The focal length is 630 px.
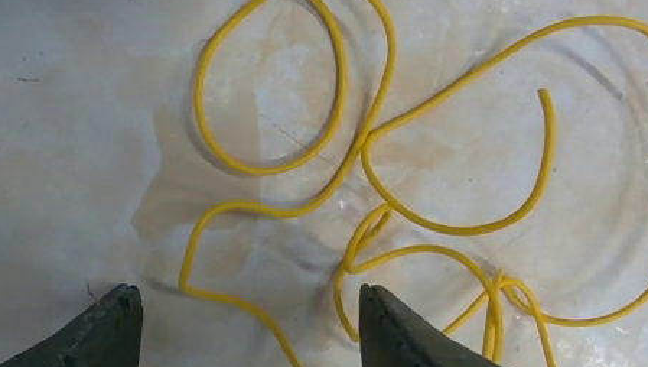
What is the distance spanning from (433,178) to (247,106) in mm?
52

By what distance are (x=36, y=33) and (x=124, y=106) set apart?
24 millimetres

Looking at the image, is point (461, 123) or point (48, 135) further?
point (461, 123)

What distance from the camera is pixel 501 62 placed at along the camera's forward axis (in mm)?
165

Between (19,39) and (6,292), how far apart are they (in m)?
0.058

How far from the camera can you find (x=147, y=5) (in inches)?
5.39

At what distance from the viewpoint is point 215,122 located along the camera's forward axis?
14.6 centimetres

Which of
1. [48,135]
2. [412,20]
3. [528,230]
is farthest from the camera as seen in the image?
[528,230]

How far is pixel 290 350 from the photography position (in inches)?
6.40

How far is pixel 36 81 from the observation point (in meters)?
0.133

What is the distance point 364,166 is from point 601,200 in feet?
0.233

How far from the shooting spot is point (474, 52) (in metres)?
0.162

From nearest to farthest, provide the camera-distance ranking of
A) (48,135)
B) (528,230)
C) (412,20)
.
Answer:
(48,135), (412,20), (528,230)

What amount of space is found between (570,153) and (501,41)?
37 mm

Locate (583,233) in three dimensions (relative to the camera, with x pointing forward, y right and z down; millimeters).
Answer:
(182, 71, 14)

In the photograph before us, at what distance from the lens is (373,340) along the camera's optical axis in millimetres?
134

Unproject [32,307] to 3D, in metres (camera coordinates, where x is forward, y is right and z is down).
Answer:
(0.141, -0.070, 0.029)

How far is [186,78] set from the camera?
142 millimetres

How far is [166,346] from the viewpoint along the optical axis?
0.152 metres

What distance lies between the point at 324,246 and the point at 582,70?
0.267 ft

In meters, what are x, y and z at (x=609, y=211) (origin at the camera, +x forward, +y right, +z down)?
(0.183, 0.079, 0.008)

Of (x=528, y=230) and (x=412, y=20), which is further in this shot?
(x=528, y=230)

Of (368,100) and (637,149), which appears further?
(637,149)
